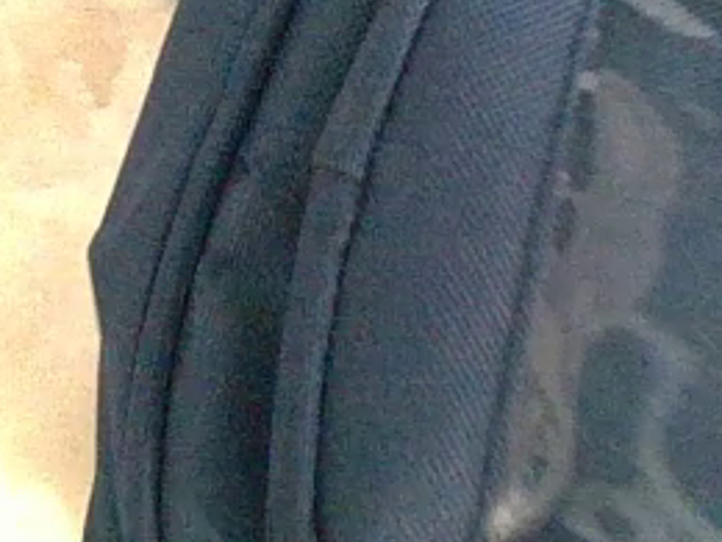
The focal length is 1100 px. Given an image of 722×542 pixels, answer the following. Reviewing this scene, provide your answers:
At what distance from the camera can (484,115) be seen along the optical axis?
139 millimetres

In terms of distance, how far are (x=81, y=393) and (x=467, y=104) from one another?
9.3 cm

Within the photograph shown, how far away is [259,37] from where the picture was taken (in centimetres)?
14.7

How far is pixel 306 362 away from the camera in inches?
5.38

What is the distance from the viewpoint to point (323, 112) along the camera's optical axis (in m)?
0.145

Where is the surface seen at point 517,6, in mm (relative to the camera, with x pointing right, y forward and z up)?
(21, 140, 34)

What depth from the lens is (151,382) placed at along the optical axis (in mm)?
144

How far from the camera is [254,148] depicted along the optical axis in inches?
5.72

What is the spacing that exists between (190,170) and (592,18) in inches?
2.24

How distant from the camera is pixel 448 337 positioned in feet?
0.444

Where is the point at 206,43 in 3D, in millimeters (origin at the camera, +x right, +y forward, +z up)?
(-21, 150, 31)

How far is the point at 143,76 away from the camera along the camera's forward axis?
206 millimetres

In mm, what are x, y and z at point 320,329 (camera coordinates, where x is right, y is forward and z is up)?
(-5, 137, -7)

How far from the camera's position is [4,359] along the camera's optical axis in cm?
19.6

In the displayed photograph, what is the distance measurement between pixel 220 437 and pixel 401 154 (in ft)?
0.140

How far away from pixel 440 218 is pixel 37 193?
9.4 centimetres
